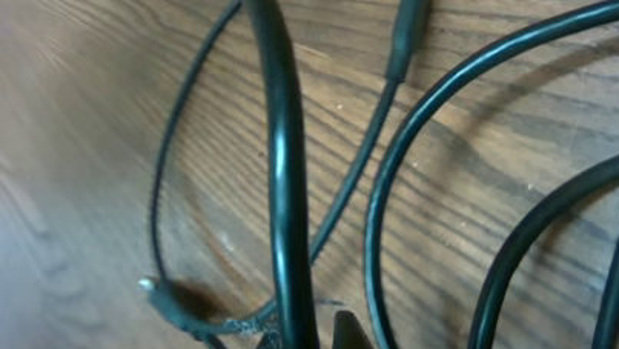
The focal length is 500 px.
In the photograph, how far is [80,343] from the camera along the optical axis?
0.901 ft

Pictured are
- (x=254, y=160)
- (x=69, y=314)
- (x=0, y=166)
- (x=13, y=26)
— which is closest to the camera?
(x=254, y=160)

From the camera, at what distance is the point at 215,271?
0.21 meters

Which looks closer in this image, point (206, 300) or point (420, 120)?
point (420, 120)

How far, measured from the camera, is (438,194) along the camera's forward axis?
14.5 centimetres

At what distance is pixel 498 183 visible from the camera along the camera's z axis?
133 mm

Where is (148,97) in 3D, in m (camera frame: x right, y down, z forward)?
(-0.085, -0.041, 0.266)

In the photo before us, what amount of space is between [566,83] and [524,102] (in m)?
0.01

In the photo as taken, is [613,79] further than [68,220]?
No

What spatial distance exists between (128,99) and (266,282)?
15.2 centimetres

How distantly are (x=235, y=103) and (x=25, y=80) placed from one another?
0.28 m

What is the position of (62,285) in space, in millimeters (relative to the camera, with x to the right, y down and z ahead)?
(-145, 65, 300)

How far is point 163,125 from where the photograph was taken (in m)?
0.25

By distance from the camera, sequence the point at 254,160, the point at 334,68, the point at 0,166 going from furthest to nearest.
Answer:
1. the point at 0,166
2. the point at 254,160
3. the point at 334,68

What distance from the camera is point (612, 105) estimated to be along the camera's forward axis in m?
0.12

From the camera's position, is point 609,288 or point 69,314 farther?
point 69,314

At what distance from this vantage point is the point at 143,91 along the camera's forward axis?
27.1 cm

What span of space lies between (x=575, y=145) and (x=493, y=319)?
0.155ft

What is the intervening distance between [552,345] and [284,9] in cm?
15.3

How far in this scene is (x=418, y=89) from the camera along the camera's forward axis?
0.15m

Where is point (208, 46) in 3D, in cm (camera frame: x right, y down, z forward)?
(-4.7, -6.0, 23.2)

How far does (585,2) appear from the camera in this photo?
0.405ft

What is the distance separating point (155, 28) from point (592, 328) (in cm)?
24.6
